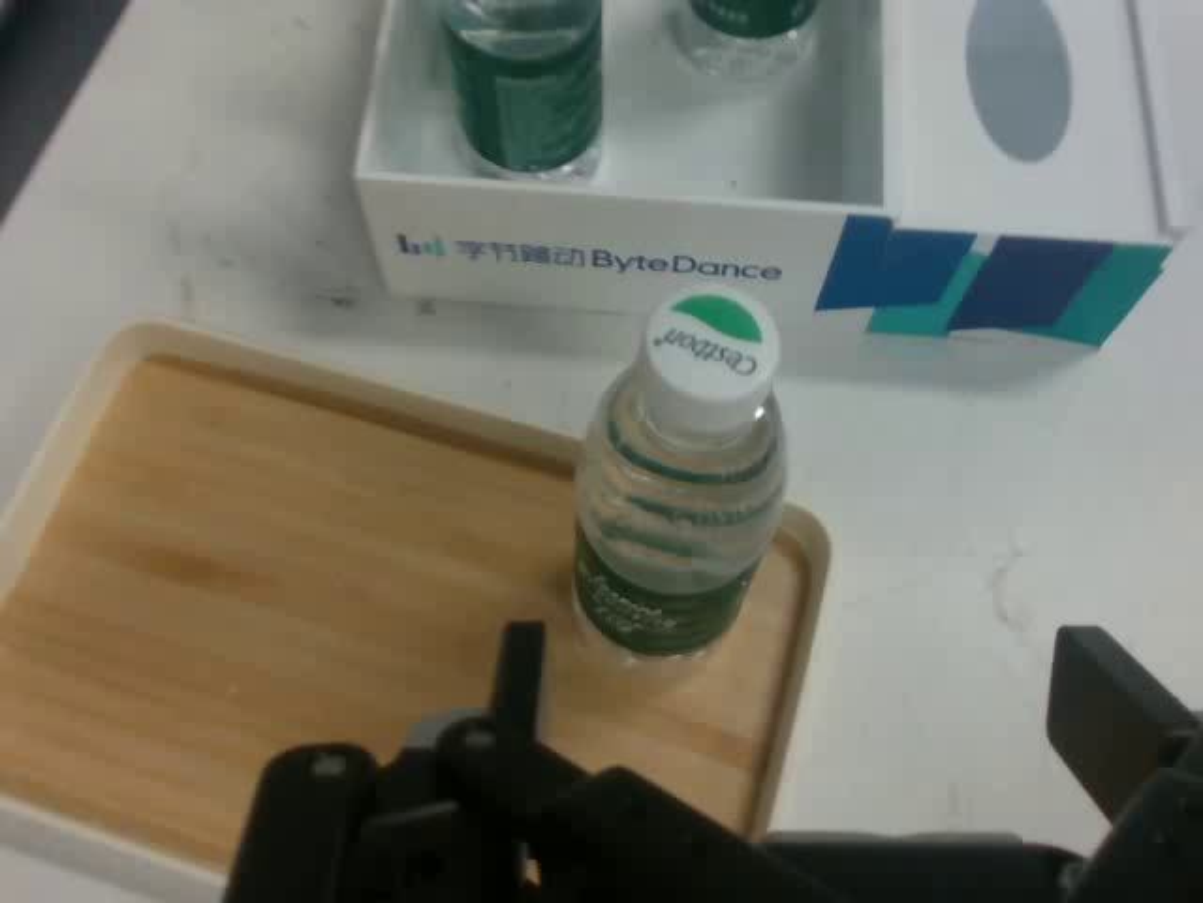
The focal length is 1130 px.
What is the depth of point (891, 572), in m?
0.434
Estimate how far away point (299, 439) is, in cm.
45.2
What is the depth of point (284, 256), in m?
0.489
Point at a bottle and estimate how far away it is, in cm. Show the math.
Position in the image: (677, 499)
Opposite edges: (578, 469), (786, 477)
Size in pixels = √((786 - 578)² + (477 - 469)²) = 208 px
Real size ≈ 5.8 cm
Depth = focal length · real size / size in pixels = 1130 · 5.8 / 208 = 31.5 cm
